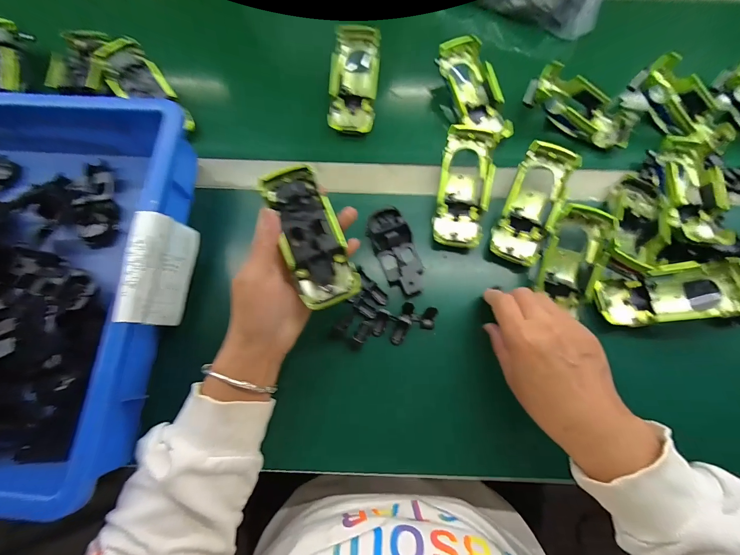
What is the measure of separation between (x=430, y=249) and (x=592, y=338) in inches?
7.08

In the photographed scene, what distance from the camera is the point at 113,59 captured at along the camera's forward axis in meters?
0.404

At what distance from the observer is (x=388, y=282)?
35.3 cm

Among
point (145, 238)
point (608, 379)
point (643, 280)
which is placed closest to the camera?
point (608, 379)

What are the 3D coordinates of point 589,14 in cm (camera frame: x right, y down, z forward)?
(30.7, -36.7, 44.4)

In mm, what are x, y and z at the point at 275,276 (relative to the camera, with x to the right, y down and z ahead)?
(-80, -1, 272)

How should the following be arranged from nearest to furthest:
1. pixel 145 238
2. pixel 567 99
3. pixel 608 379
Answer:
1. pixel 608 379
2. pixel 145 238
3. pixel 567 99

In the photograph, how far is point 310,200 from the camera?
0.304m

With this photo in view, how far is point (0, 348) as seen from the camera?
0.296 metres

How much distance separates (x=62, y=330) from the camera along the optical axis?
312 millimetres

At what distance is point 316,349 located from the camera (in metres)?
0.328

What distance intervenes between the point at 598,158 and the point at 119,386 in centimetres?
58.9

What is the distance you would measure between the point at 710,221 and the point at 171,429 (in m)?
0.580

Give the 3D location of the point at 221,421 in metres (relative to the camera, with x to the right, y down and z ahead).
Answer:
(-0.120, 0.117, 0.257)

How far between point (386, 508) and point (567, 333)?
0.235 metres

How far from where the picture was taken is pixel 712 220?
0.351 metres

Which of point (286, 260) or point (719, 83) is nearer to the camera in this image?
point (286, 260)

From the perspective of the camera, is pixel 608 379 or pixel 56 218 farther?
pixel 56 218

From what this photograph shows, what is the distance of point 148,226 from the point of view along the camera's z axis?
0.289 metres

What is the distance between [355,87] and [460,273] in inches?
11.09

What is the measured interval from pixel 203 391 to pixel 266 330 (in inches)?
2.74

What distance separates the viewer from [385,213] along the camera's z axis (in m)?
0.361

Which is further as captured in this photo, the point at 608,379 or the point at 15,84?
the point at 15,84
